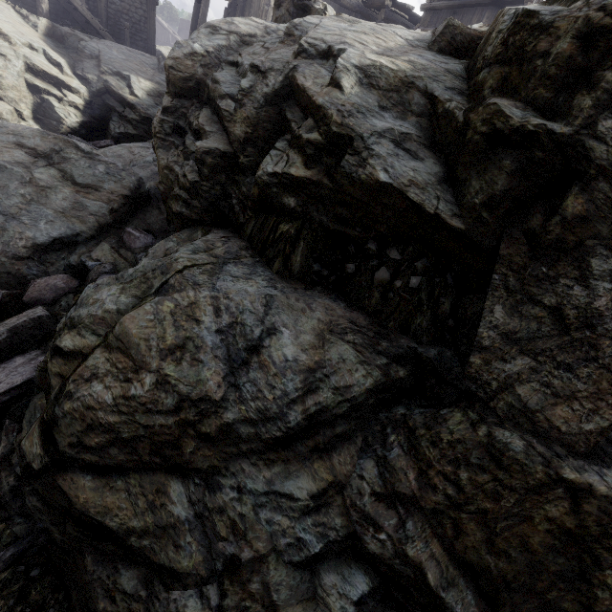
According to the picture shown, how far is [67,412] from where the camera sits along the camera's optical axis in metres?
2.56

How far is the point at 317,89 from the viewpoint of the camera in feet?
11.7

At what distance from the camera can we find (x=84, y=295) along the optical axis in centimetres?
373

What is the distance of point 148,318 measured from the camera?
2.81 meters

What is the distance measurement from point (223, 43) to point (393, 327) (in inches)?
225

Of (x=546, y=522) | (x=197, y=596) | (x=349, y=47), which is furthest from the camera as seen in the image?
(x=349, y=47)

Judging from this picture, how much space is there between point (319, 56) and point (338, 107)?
1347mm

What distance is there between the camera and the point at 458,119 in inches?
119

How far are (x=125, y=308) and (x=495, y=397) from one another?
11.8ft

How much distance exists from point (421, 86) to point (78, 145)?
22.8ft

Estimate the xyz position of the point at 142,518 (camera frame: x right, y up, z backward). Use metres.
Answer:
(-1.33, -1.73, -2.49)

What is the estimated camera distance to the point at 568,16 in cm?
228

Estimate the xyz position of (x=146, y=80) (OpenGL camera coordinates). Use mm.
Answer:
(-7394, 10458, -14211)

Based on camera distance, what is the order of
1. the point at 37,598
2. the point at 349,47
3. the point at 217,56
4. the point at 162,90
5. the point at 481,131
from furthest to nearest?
the point at 162,90, the point at 217,56, the point at 349,47, the point at 37,598, the point at 481,131

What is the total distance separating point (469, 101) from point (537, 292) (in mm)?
2166

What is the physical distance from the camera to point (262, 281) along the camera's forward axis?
3.59 meters

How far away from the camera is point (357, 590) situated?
2.56 m

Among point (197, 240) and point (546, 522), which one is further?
point (197, 240)

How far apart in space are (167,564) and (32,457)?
1.50 metres

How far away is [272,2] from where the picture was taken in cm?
1470

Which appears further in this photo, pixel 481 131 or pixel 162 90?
pixel 162 90

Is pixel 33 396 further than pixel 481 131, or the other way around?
pixel 33 396

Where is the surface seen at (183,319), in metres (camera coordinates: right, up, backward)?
(-1.14, -0.13, -2.84)
